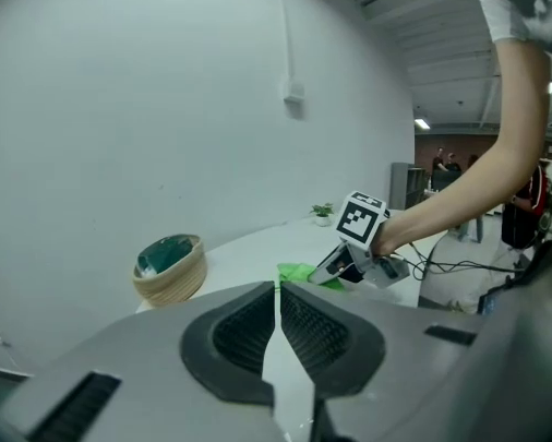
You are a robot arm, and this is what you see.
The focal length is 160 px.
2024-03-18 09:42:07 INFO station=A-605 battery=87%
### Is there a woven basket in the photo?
Yes, there is a woven basket on the left side.

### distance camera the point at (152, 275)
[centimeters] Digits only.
26.6

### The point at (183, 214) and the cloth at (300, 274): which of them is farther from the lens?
point at (183, 214)

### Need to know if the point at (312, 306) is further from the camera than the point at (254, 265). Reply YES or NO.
NO.

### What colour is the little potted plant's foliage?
The plant's foliage is green.

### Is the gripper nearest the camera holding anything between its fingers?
No, the gripper nearest the camera doesn't appear to be holding anything.

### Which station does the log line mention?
The log line mentions station A-605.

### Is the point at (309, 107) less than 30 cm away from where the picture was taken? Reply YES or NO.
NO.

